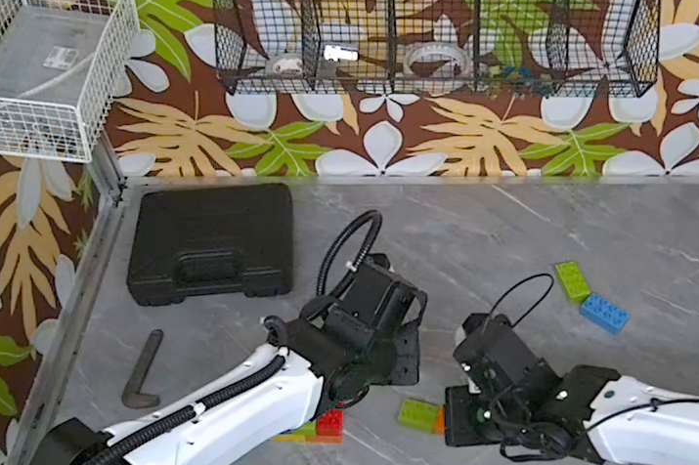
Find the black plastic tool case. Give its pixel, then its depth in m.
(178, 249), 1.059 m
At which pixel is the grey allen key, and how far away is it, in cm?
(133, 394), 97.2 cm
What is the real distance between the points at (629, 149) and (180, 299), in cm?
77.4
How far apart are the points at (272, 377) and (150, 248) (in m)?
0.58
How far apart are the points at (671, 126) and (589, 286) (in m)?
0.33
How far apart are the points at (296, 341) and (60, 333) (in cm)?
64.3
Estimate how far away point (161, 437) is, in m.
0.49
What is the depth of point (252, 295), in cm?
106.6
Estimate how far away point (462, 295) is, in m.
1.09
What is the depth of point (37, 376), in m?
1.04
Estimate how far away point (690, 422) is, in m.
0.55
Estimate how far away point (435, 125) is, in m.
1.18
